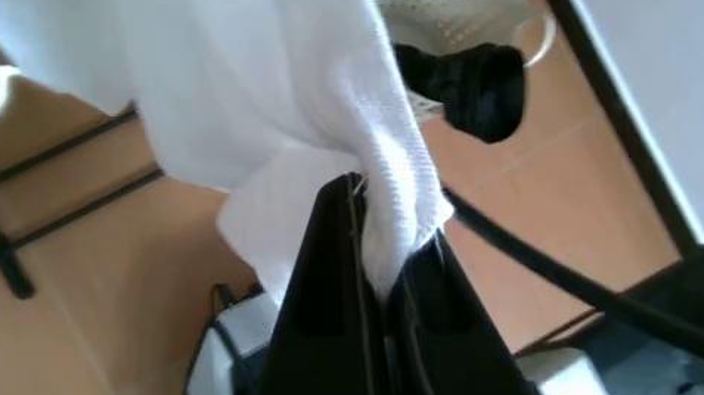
Operator: Is the spot at pixel 468,167 at less than 3 feet from the camera? Answer yes or no.
Robot: no
Operator: Is the spot at pixel 670,68 at less than 3 feet from the camera? Answer yes or no.
Robot: no
Operator: Is the spot at pixel 31,336 at less than 4.6 feet from the camera? Answer yes or no.
Robot: yes
Operator: Is the spot at pixel 695,232 at less than 7.7 feet from the camera? Answer yes or no.
Robot: yes
Operator: Is the spot at pixel 40,154 at less than 5 feet from the camera? Answer yes or no.
Robot: yes
Operator: Is the spot at pixel 526,127 at less than 2.2 feet from the camera? Answer yes or no.
Robot: no
Operator: Give the depth of the spot at pixel 210,212 relative to the camera.
Robot: 4.0 feet
